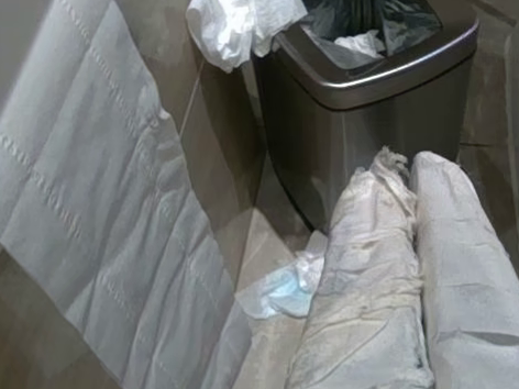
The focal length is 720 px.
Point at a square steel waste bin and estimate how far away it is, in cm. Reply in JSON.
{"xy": [349, 103], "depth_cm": 63.5}
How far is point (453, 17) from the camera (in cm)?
64.2
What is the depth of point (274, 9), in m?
0.634
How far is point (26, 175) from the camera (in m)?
0.198
